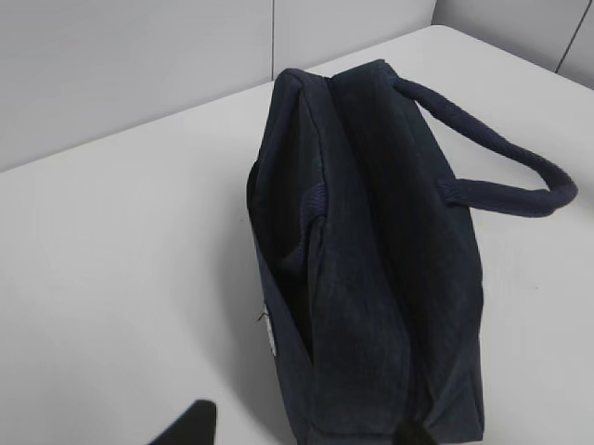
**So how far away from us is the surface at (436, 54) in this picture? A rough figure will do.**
29 inches

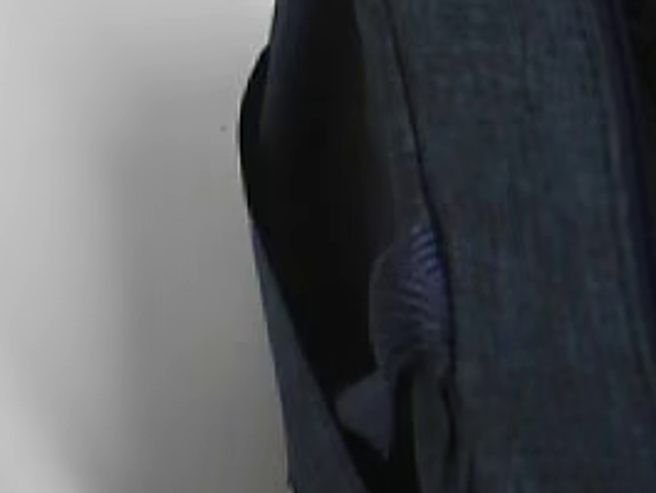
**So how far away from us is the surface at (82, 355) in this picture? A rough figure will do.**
15 inches

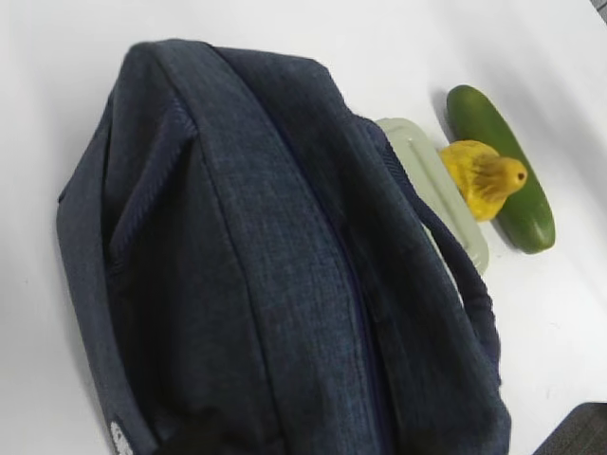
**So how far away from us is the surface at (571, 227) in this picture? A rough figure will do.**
20 inches

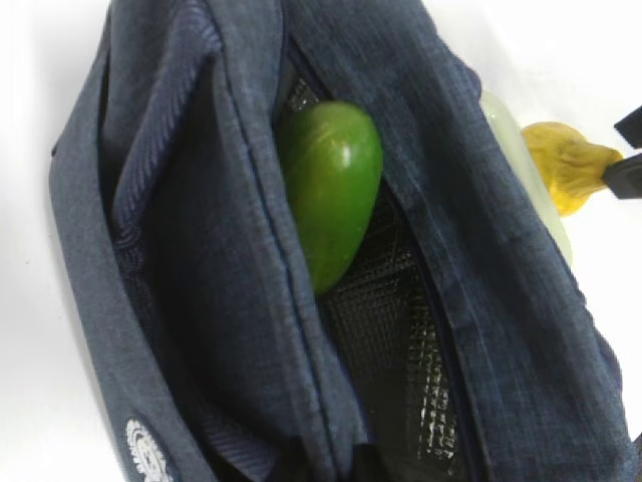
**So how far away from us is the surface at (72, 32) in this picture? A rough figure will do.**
12 inches

